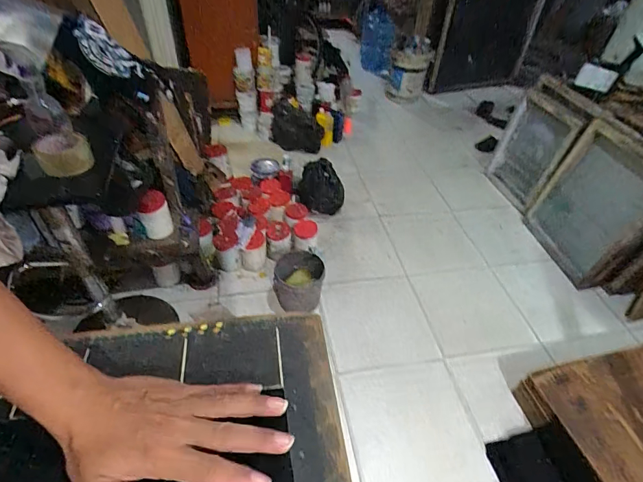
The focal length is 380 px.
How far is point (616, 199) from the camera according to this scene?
5.077ft

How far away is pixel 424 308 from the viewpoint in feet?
5.163

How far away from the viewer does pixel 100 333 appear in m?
0.418

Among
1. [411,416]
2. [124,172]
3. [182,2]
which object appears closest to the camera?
[124,172]

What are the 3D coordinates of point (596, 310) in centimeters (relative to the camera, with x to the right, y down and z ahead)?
(114.2, 28.9, 158.4)

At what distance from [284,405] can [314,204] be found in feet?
5.281

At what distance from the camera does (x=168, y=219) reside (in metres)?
1.411

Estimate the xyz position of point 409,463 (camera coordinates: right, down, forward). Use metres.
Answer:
(0.270, 0.684, 1.171)

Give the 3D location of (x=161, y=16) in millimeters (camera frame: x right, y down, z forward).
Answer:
(-866, -1212, 2059)

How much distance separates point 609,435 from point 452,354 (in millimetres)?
494

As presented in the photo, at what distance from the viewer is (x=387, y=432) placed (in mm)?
1243

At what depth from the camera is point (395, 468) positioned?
115.9 cm

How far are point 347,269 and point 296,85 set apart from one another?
1.391m

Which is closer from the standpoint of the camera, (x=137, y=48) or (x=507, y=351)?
(x=137, y=48)

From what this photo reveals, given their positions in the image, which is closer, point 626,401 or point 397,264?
point 626,401

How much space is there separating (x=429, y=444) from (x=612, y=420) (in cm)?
53.8

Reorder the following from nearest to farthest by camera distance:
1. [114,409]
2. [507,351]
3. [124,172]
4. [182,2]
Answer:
[114,409] → [124,172] → [507,351] → [182,2]

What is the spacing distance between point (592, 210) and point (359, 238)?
1.019 metres

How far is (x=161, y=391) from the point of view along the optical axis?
0.344 m

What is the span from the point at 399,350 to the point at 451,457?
38.0cm

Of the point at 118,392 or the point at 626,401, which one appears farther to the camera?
the point at 626,401

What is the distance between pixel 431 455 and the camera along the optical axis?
118.6 centimetres

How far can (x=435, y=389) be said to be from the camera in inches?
52.82
